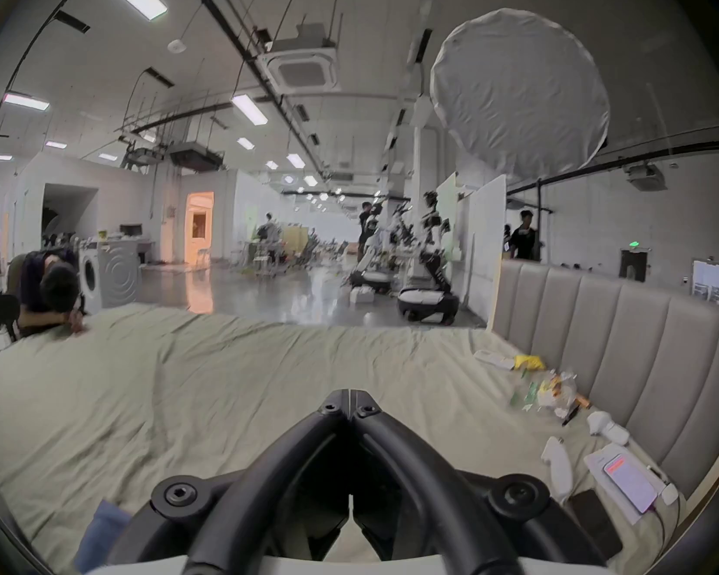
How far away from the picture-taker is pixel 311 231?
706.4 cm

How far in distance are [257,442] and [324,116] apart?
7808 millimetres

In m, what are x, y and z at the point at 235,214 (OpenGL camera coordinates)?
(-3.584, 2.125, -6.363)

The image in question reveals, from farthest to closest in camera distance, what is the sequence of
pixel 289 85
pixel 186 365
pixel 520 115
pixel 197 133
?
pixel 197 133, pixel 289 85, pixel 520 115, pixel 186 365

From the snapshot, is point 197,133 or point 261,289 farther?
point 197,133

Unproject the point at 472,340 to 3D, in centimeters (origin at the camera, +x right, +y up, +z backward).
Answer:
(46.8, -21.8, -93.8)

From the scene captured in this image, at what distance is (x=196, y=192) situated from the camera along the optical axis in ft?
20.10

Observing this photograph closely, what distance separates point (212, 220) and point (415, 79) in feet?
21.16

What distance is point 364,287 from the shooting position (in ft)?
12.25

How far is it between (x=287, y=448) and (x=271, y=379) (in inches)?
23.06

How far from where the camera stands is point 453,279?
3.98 m

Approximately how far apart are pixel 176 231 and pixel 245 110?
4.73 metres

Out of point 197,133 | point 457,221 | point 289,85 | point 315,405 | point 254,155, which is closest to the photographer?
point 315,405

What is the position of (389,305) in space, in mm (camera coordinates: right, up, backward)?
(432, -254, -3501)

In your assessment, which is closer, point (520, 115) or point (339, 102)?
point (520, 115)

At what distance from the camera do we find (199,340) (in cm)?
73.4

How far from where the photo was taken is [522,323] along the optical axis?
81.5 cm

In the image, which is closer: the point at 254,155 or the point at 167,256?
the point at 167,256

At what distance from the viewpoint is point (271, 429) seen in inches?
15.85

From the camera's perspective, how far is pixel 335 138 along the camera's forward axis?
6.93m

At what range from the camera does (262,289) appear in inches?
162.71

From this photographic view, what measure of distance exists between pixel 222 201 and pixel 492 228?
22.692 ft

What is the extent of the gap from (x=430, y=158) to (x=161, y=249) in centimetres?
791.5
